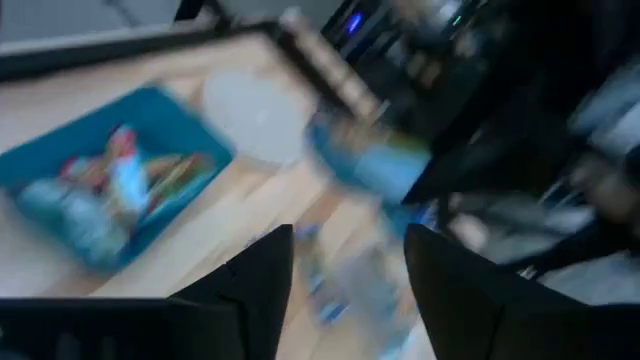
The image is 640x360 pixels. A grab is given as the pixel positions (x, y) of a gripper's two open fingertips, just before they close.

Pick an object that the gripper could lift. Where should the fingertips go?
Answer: [[301, 277], [331, 267]]

